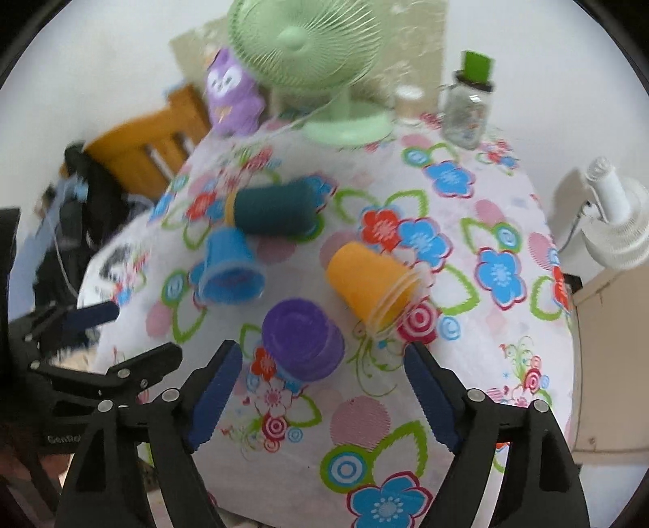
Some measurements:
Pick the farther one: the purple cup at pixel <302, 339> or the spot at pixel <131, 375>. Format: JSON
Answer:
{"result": "purple cup at pixel <302, 339>"}
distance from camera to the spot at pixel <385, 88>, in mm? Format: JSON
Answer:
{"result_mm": 416}
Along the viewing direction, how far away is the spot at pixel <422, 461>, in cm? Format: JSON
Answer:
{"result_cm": 18.5}
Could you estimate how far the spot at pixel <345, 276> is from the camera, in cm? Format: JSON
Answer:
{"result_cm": 23.4}
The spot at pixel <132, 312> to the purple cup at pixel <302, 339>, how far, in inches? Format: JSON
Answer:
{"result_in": 12.5}
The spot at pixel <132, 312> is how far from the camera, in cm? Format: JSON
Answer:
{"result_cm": 31.1}
